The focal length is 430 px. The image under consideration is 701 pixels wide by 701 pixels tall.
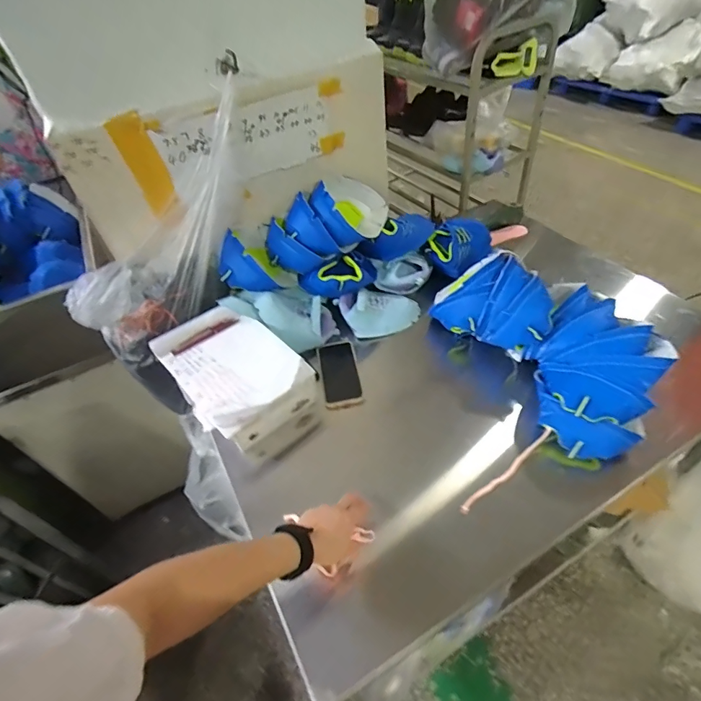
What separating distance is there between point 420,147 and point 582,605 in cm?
149.0

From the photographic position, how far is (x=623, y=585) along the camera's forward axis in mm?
1230

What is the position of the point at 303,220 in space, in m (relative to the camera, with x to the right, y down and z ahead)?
(-0.099, -0.272, 0.891)

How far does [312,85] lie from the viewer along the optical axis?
83.7cm

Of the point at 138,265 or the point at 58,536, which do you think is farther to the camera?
the point at 58,536

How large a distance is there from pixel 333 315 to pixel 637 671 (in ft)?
3.963

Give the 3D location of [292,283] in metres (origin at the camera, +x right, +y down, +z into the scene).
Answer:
(-0.132, -0.153, 0.967)

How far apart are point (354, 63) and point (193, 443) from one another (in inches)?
37.15

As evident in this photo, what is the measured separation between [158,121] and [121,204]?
24.2 cm

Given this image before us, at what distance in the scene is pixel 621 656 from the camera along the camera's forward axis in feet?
3.702

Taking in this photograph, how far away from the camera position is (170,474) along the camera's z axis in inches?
54.33

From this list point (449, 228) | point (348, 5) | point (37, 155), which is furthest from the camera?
point (37, 155)

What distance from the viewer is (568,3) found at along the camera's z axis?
3.633 ft

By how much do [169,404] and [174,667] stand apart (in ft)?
2.695

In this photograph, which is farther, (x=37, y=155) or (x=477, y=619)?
(x=37, y=155)

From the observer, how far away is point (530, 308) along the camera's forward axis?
76.6 cm

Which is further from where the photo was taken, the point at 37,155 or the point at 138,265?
the point at 37,155

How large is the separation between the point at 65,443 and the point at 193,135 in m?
0.872

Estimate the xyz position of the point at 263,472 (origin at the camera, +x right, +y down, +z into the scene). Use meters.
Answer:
(-0.165, 0.233, 0.811)

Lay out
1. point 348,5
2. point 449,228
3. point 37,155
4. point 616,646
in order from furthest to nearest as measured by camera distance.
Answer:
point 37,155, point 616,646, point 449,228, point 348,5

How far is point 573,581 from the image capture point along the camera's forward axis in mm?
1242

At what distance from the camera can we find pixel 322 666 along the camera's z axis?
3.032 ft

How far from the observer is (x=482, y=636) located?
1.184 metres
